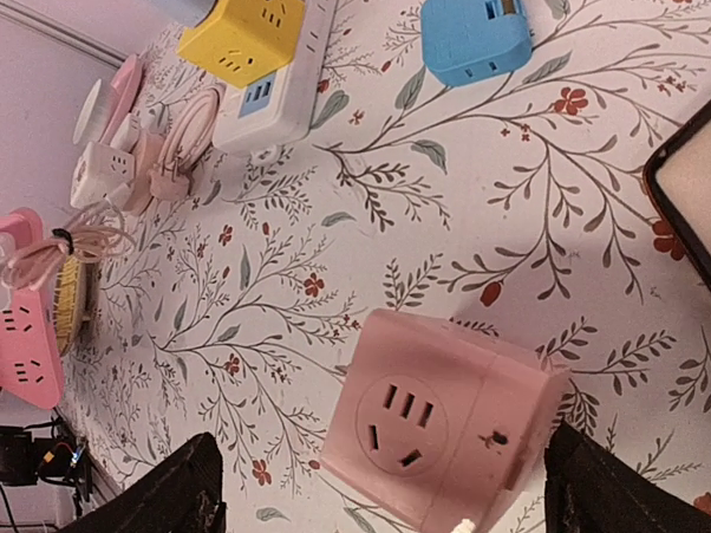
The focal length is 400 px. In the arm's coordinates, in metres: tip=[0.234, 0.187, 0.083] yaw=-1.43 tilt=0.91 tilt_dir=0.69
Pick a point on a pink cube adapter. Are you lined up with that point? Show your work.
Pink cube adapter: at (444, 414)
Where the gripper would land if lowered straight down: (397, 453)
Error right in the picture ≈ 0.015 m
Error up in the picture ≈ 0.011 m
Picture right, in the arm's axes = (cos(yaw), sin(yaw)) = (cos(-1.43), sin(-1.43)) = (0.140, -0.990)
Picture up, in the arm's axes = (-sin(yaw), cos(yaw)) = (0.990, 0.140)
Move = error right × picture right + error up × picture up = 0.015 × (0.140, -0.990) + 0.011 × (0.990, 0.140) = (0.013, -0.013) m
Target = tip + move = (0.234, 0.187) + (0.013, -0.013) = (0.247, 0.174) m
Length of the move = √(0.013² + (-0.013)²) = 0.018 m
Lined up (within 0.02 m)? 0.018 < 0.02, so yes
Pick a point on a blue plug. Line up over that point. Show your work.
Blue plug: at (476, 32)
Where the gripper would land if lowered straight down: (397, 453)
Error right in the picture ≈ 0.024 m
Error up in the picture ≈ 0.178 m
Picture right, in the arm's axes = (cos(yaw), sin(yaw)) = (cos(-1.43), sin(-1.43)) = (0.140, -0.990)
Picture up, in the arm's axes = (-sin(yaw), cos(yaw)) = (0.990, 0.140)
Move = error right × picture right + error up × picture up = 0.024 × (0.140, -0.990) + 0.178 × (0.990, 0.140) = (0.180, 0.001) m
Target = tip + move = (0.234, 0.187) + (0.180, 0.001) = (0.414, 0.188) m
Length of the move = √(0.180² + 0.001²) = 0.180 m
Lined up to begin with (within 0.02 m)? 0.180 ≥ 0.02, so no
